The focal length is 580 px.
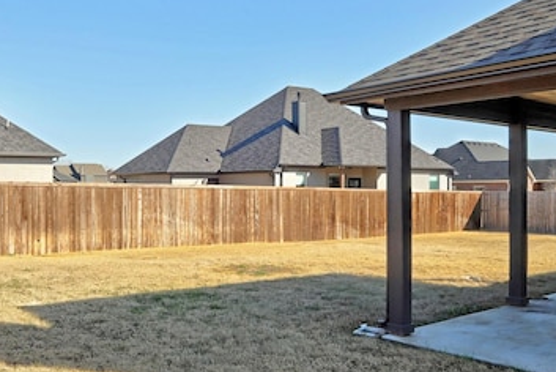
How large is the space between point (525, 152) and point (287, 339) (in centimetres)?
411

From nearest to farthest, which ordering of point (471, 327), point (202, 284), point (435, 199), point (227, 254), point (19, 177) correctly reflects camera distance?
point (471, 327)
point (202, 284)
point (227, 254)
point (19, 177)
point (435, 199)

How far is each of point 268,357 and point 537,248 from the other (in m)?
14.0

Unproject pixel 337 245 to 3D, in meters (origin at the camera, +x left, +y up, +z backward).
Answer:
(-1.82, -1.85, -18.20)

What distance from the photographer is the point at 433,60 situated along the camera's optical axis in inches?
245

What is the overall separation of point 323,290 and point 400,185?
3.51 meters

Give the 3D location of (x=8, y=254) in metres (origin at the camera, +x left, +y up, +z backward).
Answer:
(6.60, -1.68, -13.51)

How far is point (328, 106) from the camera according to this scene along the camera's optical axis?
2952cm

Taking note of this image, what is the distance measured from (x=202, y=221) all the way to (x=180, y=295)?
27.6 ft

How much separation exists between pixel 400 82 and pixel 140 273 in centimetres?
690

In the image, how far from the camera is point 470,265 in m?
12.9

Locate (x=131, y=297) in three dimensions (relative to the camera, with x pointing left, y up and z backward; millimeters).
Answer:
(2201, -1667, -8436)

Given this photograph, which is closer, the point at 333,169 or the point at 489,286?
the point at 489,286

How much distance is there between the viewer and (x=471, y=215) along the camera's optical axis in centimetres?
2535

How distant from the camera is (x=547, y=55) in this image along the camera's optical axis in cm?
487

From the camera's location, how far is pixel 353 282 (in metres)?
10.2

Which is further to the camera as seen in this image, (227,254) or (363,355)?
(227,254)

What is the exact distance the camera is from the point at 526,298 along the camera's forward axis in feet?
26.2

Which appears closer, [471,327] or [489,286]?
[471,327]

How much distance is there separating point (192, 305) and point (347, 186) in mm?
20386

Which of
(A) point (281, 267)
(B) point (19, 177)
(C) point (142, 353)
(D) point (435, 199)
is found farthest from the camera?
(D) point (435, 199)

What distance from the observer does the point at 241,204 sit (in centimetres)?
1784

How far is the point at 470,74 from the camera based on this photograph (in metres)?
5.43
